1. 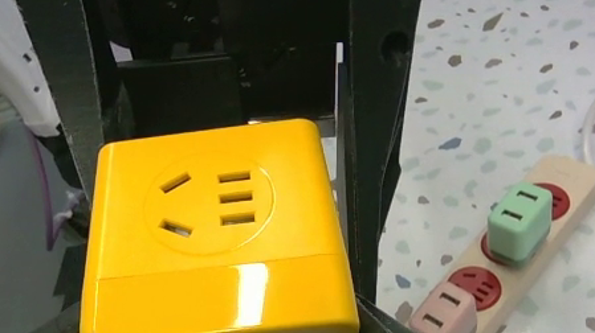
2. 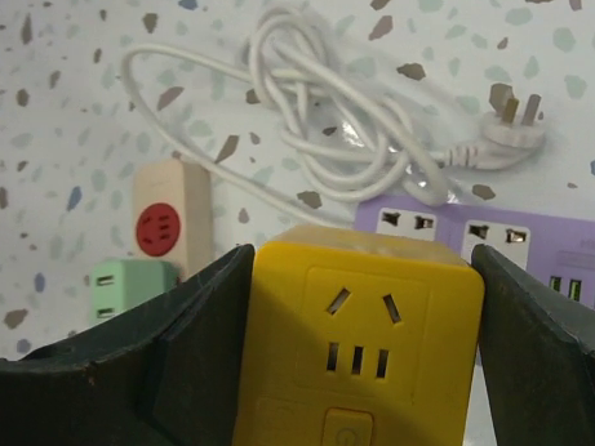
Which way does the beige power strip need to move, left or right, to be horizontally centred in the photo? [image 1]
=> left
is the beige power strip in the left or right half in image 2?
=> left
